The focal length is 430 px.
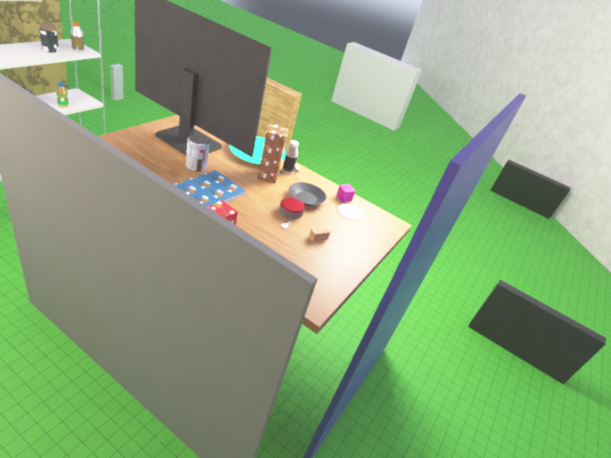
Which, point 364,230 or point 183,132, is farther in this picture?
point 183,132

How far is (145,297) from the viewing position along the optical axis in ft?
3.746

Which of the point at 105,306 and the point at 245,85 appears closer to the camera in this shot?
the point at 105,306

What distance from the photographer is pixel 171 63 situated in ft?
5.087

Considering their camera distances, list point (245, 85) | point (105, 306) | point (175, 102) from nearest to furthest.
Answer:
point (105, 306) < point (245, 85) < point (175, 102)

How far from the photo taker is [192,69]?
1.505 meters

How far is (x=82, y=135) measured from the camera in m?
0.989

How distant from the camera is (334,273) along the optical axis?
1265mm

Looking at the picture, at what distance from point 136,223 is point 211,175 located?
1.712 ft

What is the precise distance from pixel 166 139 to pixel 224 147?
8.72 inches

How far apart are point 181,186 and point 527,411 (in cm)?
169.9

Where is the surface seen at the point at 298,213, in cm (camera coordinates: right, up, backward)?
(-2.4, 5.2, -141.4)

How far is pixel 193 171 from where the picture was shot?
1.517 metres

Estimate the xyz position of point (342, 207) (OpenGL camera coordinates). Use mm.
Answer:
(133, 78, -1549)

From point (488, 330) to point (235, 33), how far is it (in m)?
1.752

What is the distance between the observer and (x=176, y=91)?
1.594m

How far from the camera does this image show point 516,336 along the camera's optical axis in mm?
2028

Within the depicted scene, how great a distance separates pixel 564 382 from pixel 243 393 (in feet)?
5.491

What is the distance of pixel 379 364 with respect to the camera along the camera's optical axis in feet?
6.056

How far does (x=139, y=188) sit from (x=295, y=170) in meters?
0.802

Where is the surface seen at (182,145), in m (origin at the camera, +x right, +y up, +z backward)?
(-0.465, 0.317, -1.619)

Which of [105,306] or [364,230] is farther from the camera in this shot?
[364,230]

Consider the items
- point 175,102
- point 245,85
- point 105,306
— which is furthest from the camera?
point 175,102
